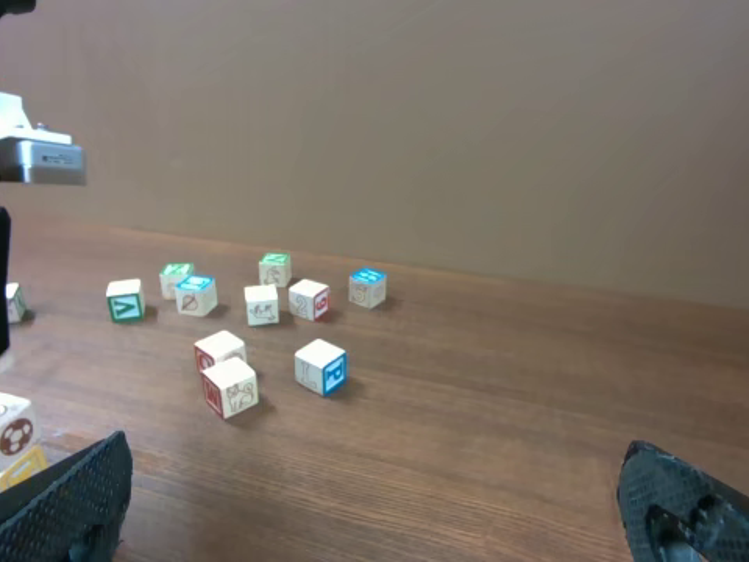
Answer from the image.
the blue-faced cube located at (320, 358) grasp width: 4.5 cm
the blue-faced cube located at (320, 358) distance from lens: 39.9 cm
